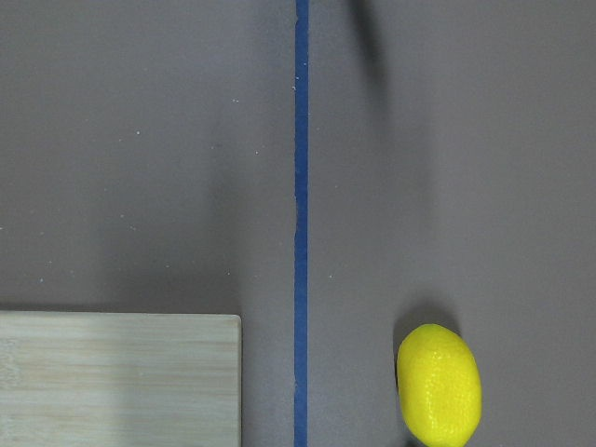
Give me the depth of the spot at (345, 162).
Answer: It's 330 millimeters away.
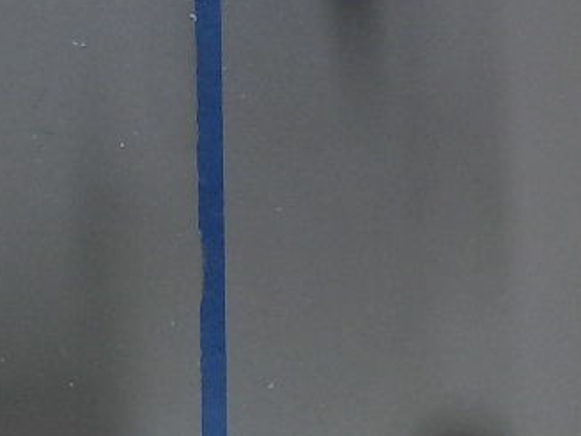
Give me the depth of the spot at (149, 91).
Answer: It's 322 millimeters away.
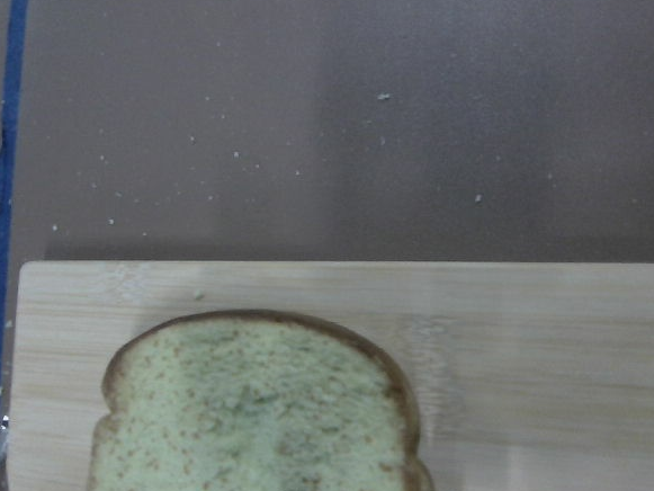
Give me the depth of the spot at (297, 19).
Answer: It's 206 millimeters away.
